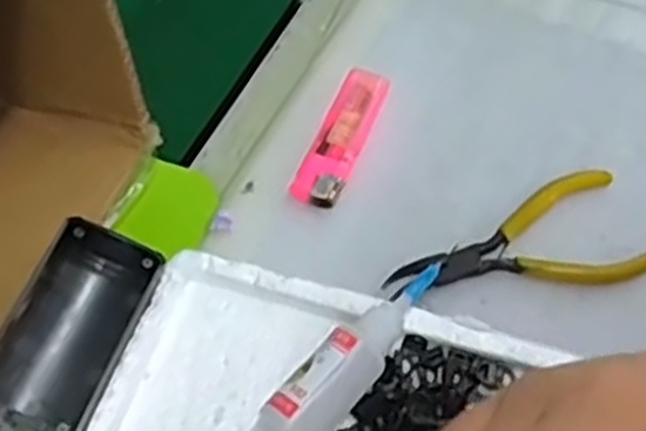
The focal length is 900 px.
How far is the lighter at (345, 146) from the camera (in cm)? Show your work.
Opposite edges: (373, 72), (308, 203)
Real size ≈ 7.1 cm
Size in the image = √((373 - 308)² + (203 - 72)²) = 146 px
Distance = focal length × real size / size in the image = 900 × 7.1 / 146 = 43.8 cm
